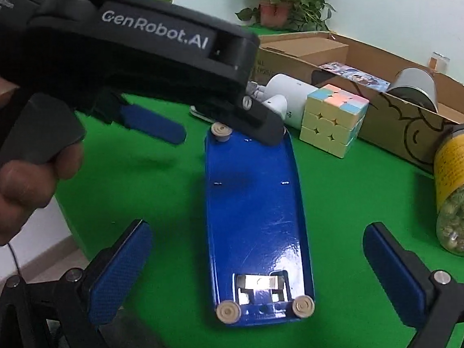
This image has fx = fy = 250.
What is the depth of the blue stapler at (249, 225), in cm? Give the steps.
Physical span: about 6.0 cm
Edges: (205, 229), (305, 221)
Span in the image = sqrt((305 - 205)^2 + (229 - 221)^2) = 100 px
Depth = focal length * physical span / span in the image = 250 * 6.0 / 100 = 15.0 cm
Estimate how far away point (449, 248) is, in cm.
16.1
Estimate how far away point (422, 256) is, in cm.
15.8
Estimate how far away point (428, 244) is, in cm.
16.9
